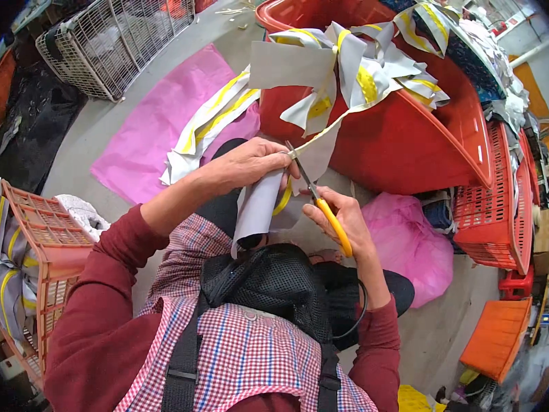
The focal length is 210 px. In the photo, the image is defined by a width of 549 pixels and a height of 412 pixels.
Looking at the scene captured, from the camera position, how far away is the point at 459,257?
100.0 cm

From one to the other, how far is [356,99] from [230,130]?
1.966 feet

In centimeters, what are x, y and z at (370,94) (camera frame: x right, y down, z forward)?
(17.3, -20.3, 31.7)

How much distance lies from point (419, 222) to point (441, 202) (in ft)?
0.441

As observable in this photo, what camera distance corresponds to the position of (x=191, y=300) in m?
0.237

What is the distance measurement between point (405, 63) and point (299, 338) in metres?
0.906

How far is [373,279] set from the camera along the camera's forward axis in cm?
29.6

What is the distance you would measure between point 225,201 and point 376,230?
2.252ft

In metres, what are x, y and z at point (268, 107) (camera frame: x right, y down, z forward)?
(-0.022, -0.354, 0.699)

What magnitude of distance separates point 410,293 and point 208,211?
54.0 cm

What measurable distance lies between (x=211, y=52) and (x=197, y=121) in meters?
0.435

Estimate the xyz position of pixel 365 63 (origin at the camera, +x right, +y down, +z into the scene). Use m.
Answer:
(0.169, -0.268, 0.303)

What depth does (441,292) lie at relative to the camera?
0.733 metres

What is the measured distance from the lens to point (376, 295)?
0.299 meters

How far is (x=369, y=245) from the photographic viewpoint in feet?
0.970

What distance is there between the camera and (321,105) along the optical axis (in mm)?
505

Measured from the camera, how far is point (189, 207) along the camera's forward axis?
262mm

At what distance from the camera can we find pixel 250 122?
768 mm
